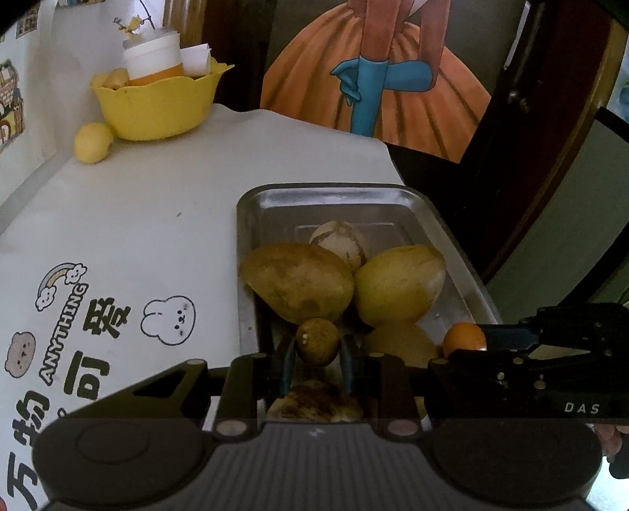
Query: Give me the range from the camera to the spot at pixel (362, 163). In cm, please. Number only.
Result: 39.5
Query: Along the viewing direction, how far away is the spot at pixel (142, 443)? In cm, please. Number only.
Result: 4.7
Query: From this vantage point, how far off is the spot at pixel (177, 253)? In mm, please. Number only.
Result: 218
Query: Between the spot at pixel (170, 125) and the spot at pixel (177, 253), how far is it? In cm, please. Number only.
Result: 21.5
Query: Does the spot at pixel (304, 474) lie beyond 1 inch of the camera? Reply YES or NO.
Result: YES
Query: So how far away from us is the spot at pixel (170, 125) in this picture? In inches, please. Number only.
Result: 12.3
